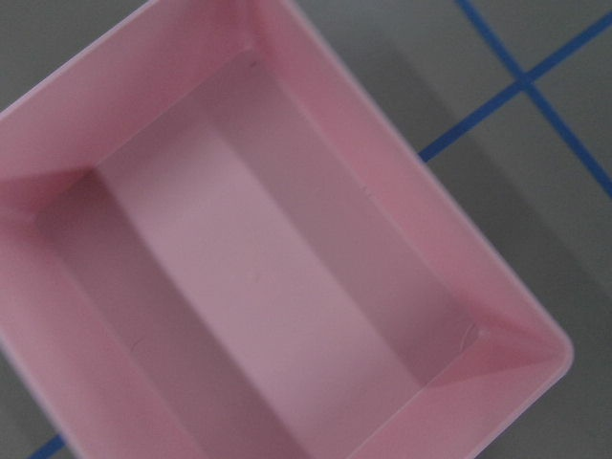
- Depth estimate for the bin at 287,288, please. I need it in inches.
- Around 13.6 inches.
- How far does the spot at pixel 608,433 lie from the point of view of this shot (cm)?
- Around 33.5 centimeters.
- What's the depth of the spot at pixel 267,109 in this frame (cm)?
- Around 36.2 centimeters.
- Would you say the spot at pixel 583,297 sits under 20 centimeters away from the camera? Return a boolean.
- False
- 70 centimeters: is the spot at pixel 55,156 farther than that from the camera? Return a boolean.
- False
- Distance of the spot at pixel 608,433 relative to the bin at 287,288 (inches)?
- Around 10.5 inches.
